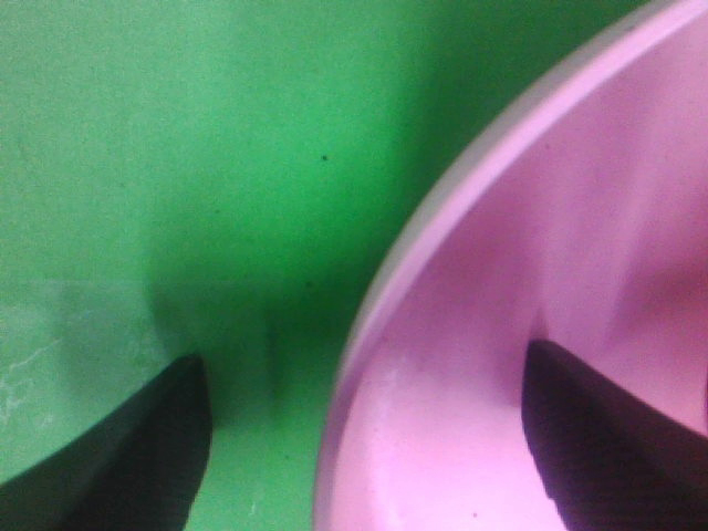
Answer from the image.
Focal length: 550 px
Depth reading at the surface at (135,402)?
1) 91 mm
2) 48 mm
1
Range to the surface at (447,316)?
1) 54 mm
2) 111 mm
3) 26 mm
2
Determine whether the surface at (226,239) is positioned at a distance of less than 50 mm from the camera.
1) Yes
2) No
2
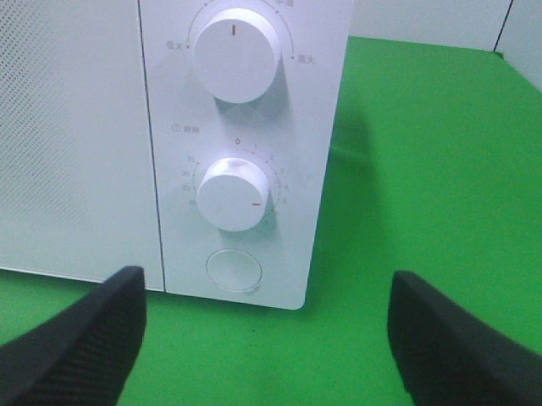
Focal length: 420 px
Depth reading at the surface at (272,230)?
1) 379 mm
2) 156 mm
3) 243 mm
3
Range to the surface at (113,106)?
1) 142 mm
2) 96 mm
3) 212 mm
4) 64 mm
3
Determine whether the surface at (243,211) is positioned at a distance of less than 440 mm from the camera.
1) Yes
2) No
1
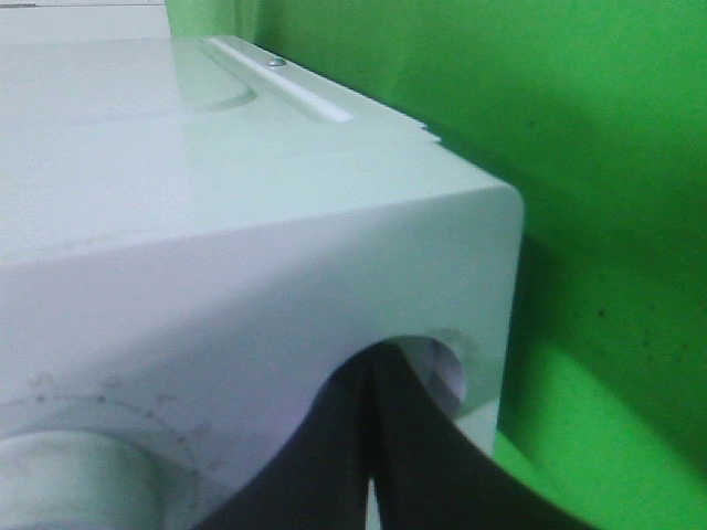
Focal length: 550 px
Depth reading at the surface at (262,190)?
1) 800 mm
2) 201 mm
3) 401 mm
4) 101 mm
4
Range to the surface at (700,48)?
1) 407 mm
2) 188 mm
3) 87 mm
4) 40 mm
3
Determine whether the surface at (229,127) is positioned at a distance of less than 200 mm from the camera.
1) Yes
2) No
1
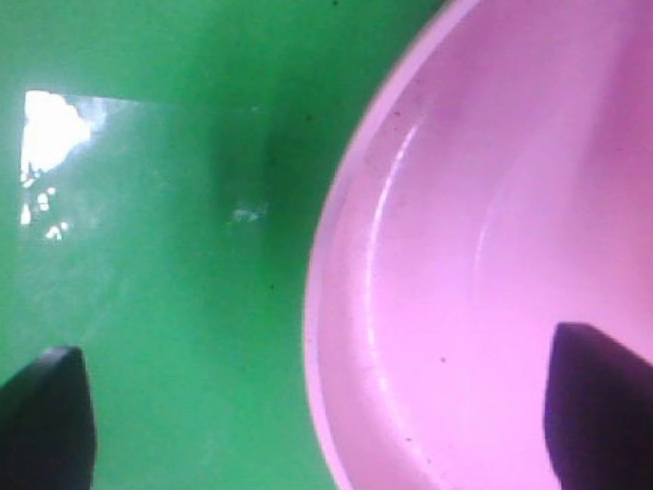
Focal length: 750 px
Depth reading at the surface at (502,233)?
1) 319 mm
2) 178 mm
2
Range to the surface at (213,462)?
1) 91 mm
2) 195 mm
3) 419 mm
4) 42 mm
2
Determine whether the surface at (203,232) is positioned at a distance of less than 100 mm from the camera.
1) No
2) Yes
1
